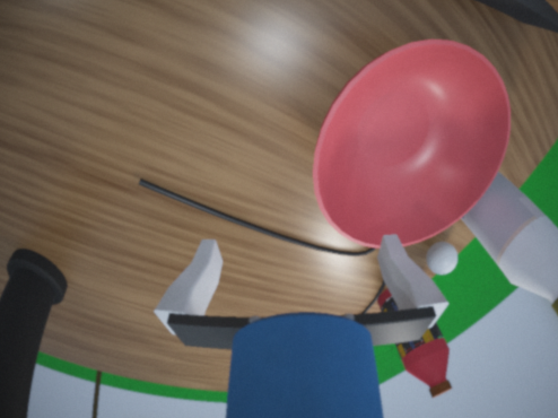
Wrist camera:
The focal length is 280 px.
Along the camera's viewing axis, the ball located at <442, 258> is 29.7 centimetres out.
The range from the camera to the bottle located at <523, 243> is 15.8 centimetres.
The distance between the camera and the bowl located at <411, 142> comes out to 22.4 centimetres.
